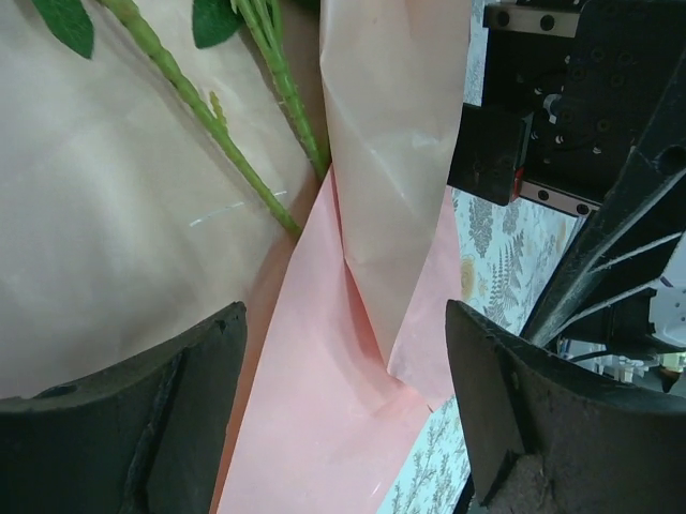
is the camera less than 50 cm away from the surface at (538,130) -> Yep
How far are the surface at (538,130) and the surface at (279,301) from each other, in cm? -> About 15.0 cm
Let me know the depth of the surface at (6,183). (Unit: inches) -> About 4.3 in
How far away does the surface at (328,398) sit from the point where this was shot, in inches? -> About 8.4 in
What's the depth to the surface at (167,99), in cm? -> About 13.9 cm
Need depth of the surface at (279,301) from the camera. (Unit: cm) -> About 17.7 cm
